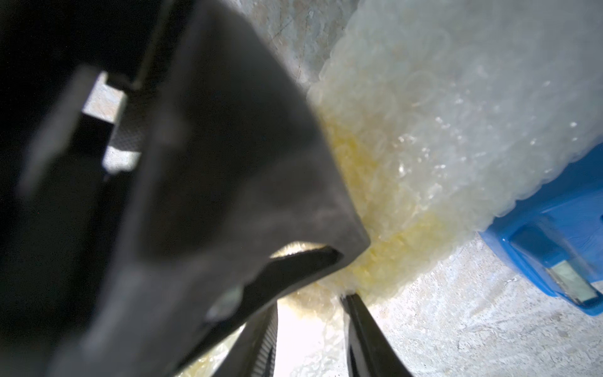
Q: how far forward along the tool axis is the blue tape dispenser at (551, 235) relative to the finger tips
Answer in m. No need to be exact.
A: 0.02 m
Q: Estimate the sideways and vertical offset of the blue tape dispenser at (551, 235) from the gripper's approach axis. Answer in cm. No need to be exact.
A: 12 cm right, then 2 cm up
